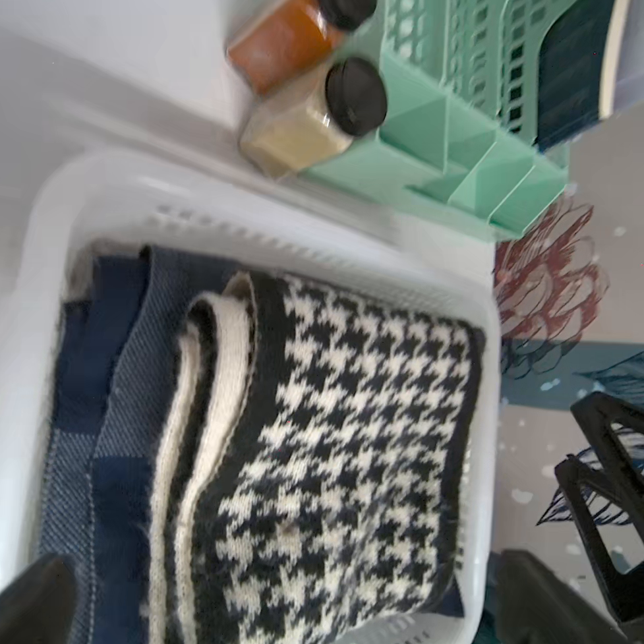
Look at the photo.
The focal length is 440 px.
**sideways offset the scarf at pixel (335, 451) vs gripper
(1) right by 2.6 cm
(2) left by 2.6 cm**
(1) right by 2.6 cm

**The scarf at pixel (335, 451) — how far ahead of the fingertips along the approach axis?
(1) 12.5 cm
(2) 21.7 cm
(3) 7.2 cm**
(1) 12.5 cm

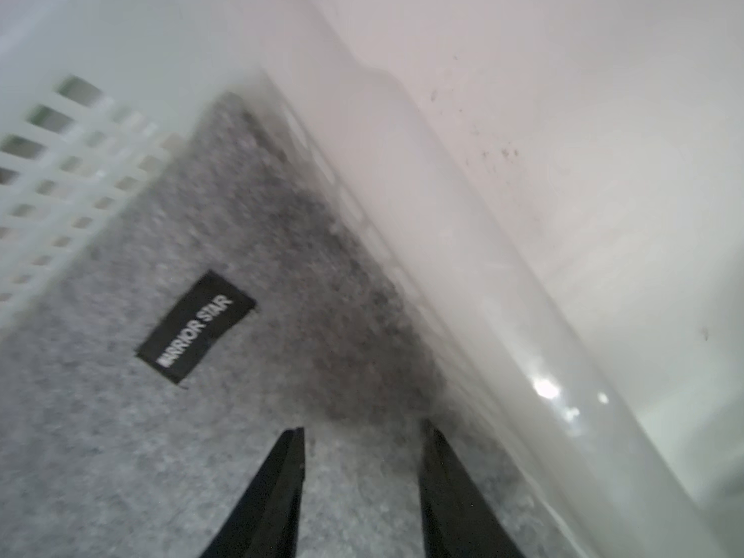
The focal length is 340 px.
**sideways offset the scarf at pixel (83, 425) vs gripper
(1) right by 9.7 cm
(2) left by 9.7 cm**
(2) left by 9.7 cm

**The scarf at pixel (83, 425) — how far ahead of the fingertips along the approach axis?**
1.8 cm

